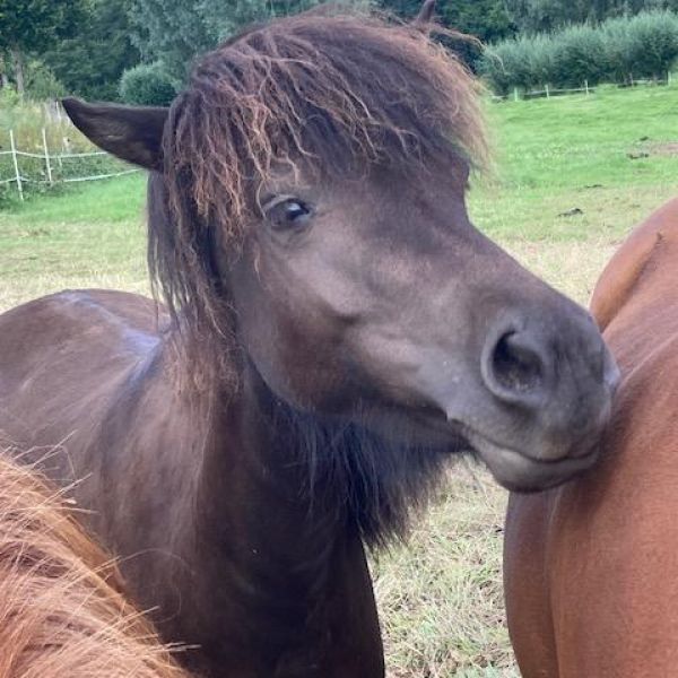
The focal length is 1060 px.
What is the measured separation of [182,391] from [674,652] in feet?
4.12

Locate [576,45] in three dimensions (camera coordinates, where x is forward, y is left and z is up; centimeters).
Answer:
(3262, -734, 905)

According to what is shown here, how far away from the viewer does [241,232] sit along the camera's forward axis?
1.87 meters

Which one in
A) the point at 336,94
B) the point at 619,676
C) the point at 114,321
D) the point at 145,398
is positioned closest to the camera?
the point at 619,676

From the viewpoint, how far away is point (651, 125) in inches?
777

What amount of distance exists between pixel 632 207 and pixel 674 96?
45.8 ft

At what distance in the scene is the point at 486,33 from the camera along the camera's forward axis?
139ft

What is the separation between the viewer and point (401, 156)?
1.77 meters

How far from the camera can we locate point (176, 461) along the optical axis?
2.34m

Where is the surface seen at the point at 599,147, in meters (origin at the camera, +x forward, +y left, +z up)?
(17.55, -4.32, 3.18)

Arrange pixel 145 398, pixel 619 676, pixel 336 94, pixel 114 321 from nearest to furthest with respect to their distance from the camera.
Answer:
pixel 619 676 < pixel 336 94 < pixel 145 398 < pixel 114 321

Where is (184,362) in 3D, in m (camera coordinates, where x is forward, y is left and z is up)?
(2.13, 0.31, -0.05)

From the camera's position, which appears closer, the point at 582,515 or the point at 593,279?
the point at 582,515

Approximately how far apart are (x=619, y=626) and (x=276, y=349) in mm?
810

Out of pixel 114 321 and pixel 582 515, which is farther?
pixel 114 321

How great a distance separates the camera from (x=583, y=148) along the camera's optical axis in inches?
701

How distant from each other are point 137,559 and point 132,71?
107 ft

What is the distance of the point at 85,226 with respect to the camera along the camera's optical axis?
1456 cm

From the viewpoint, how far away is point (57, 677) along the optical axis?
27.5 inches

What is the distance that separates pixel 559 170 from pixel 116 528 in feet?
45.5

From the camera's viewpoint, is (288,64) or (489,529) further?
(489,529)

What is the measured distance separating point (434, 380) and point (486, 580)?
6.48ft

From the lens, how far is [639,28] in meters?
31.1
